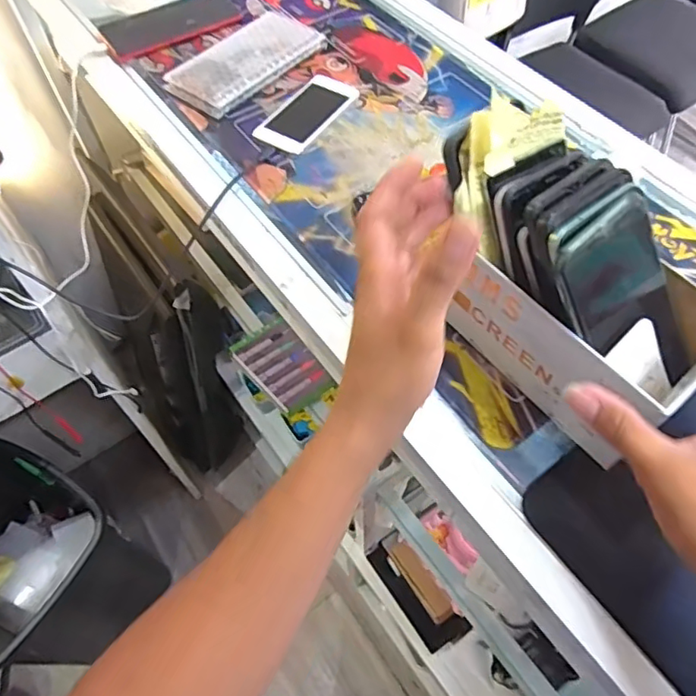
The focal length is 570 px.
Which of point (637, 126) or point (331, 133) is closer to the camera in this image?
point (331, 133)

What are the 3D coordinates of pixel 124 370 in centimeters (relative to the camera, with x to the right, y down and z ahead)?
(-62.7, 6.2, 163.7)

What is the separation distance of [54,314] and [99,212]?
0.446m

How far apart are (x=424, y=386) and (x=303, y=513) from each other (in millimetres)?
99

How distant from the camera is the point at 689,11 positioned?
1906 mm

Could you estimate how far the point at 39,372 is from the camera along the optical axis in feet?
2.785

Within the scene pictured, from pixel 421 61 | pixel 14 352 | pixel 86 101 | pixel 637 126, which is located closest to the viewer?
pixel 421 61

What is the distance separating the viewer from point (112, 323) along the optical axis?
58.51 inches

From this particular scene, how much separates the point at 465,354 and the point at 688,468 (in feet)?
0.633

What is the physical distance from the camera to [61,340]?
834 millimetres

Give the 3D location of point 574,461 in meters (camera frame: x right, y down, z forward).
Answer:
(0.162, 0.081, 0.403)

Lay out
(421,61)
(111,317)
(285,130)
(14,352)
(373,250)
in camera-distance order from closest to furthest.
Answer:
1. (373,250)
2. (285,130)
3. (421,61)
4. (14,352)
5. (111,317)

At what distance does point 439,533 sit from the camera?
3.444 ft

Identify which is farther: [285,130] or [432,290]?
[285,130]

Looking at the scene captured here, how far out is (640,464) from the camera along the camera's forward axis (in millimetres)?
297

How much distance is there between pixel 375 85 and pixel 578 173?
35.9 cm

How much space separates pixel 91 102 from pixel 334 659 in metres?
1.259

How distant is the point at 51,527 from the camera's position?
4.029ft

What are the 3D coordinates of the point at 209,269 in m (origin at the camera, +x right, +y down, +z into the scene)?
(-0.260, -0.148, 1.091)

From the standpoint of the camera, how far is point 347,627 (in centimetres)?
127.6

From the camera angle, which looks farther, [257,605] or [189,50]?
[189,50]

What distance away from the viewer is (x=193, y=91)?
62.2cm

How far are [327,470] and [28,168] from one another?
115.2cm
